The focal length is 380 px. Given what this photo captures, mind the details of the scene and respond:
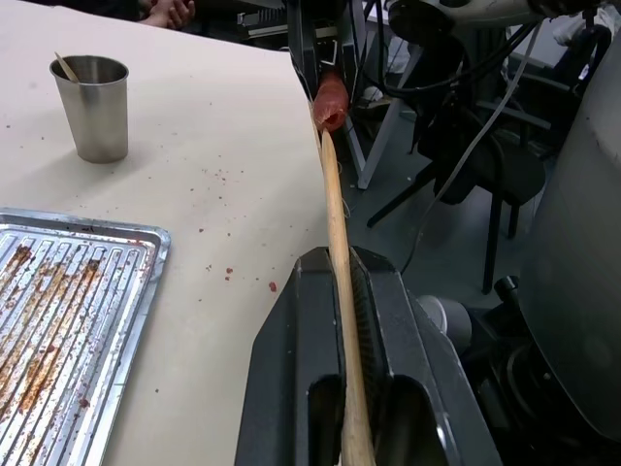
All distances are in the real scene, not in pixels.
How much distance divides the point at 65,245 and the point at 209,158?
6.92 inches

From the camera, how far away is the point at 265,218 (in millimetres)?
369

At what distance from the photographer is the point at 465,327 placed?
0.469 meters

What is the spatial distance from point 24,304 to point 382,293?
0.275 m

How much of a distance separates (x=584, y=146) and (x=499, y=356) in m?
0.223

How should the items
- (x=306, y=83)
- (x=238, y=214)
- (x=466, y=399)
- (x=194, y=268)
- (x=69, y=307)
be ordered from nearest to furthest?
(x=466, y=399), (x=306, y=83), (x=69, y=307), (x=194, y=268), (x=238, y=214)

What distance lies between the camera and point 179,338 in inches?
10.17

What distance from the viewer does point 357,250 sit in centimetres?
8.9

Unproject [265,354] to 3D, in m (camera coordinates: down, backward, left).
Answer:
(0.020, -0.065, 0.008)

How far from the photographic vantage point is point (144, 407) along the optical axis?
0.729 ft

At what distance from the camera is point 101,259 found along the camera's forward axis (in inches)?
11.45

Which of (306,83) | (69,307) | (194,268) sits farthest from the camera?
(194,268)

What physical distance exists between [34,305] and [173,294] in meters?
0.088

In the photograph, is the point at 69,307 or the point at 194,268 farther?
the point at 194,268

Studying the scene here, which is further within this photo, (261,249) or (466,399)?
(261,249)

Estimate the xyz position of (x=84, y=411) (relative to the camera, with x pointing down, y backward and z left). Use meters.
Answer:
(0.098, -0.214, 0.127)

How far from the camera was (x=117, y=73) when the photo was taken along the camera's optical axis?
0.358 metres

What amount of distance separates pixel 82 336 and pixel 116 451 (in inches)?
3.13

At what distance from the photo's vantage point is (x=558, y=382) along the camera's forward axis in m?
0.314

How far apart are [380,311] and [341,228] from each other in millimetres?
36

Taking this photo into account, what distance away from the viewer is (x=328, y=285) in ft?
0.244

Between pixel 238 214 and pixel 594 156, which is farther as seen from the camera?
pixel 238 214

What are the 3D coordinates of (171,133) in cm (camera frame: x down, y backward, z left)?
(-12.0, -44.2, 16.0)
